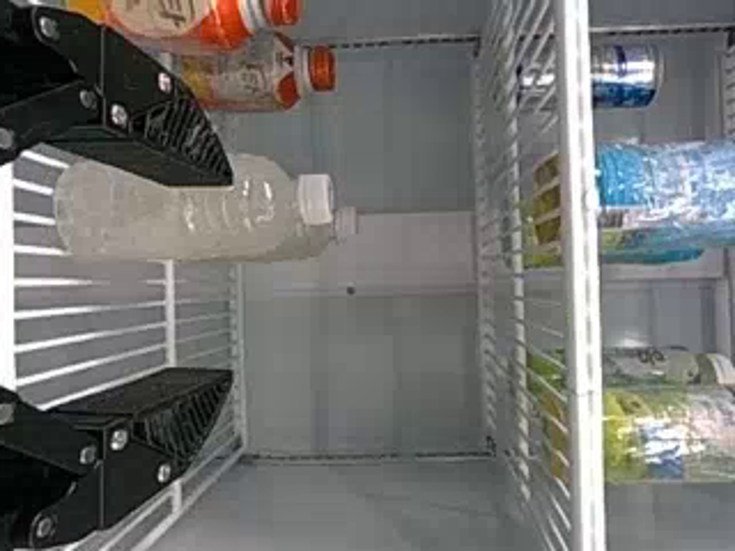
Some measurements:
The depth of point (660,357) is 394 mm.
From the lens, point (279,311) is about 588 mm away.
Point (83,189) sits 289 mm from the camera.
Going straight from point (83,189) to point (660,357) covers 429 mm.
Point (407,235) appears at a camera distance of 572 mm.
